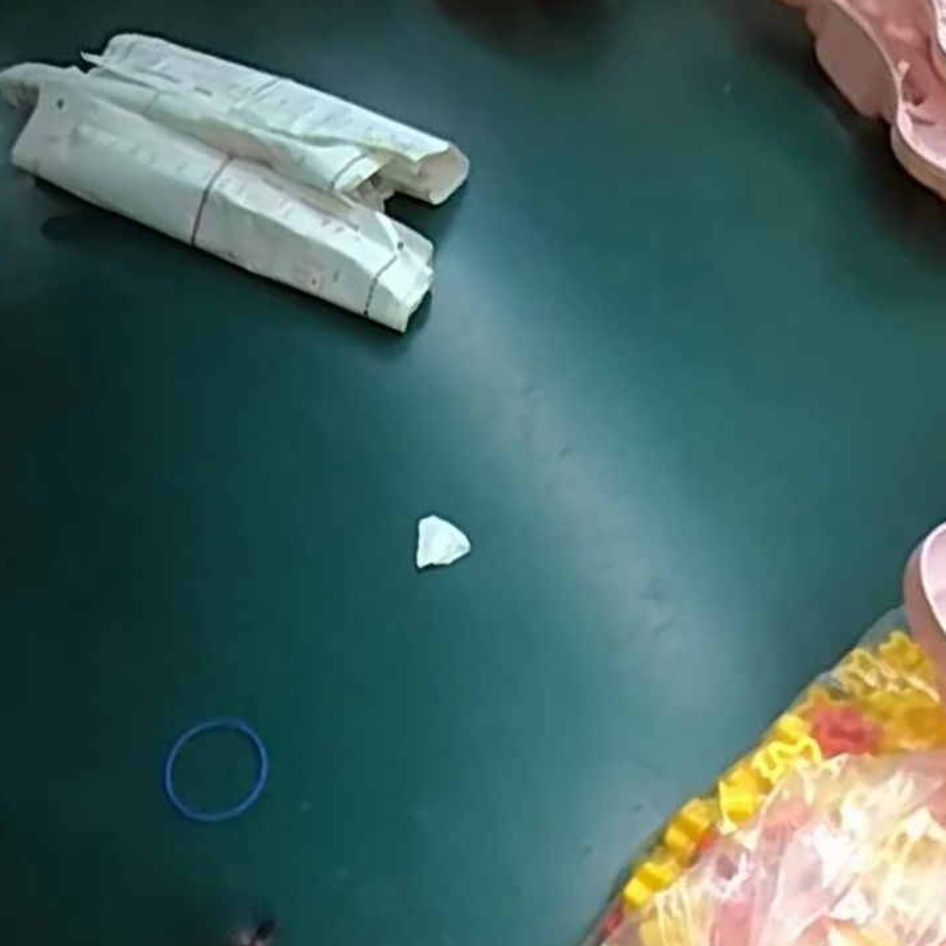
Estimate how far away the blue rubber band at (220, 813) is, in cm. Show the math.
Edges: (161, 770), (270, 770)
Physical span: about 4.8 cm
Apparent span = 270 - 161 = 109 px
Focal length: about 990 px
Distance = focal length * physical span / apparent span = 990 * 4.8 / 109 = 43.6 cm
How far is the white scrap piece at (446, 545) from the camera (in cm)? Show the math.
Edges: (416, 542), (470, 542)
Physical span: about 2.8 cm
Apparent span = 470 - 416 = 54 px
Distance = focal length * physical span / apparent span = 990 * 2.8 / 54 = 51.3 cm
